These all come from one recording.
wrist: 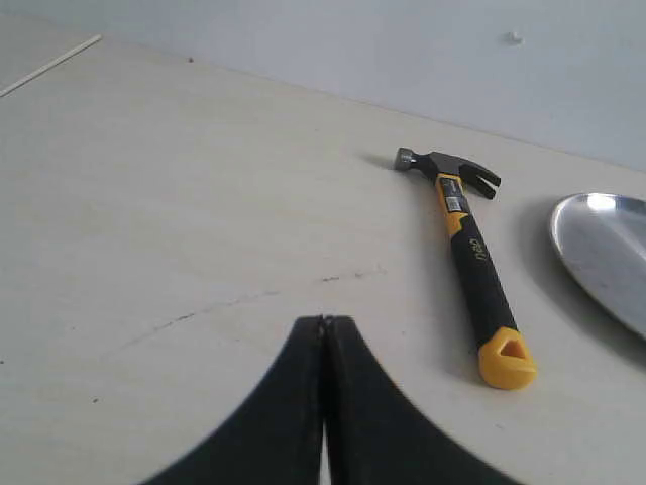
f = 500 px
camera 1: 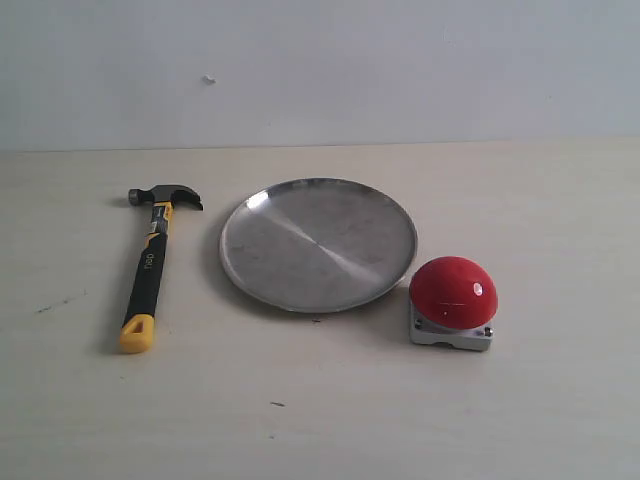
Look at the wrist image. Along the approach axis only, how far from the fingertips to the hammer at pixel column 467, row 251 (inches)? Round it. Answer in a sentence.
The forward distance from the fingertips along the gripper's axis to the hammer at pixel column 467, row 251 is 11 in.
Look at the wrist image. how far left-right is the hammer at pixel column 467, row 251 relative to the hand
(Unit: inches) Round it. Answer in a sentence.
To be in line with the hammer at pixel column 467, row 251, the fingertips should slide 5 in right.
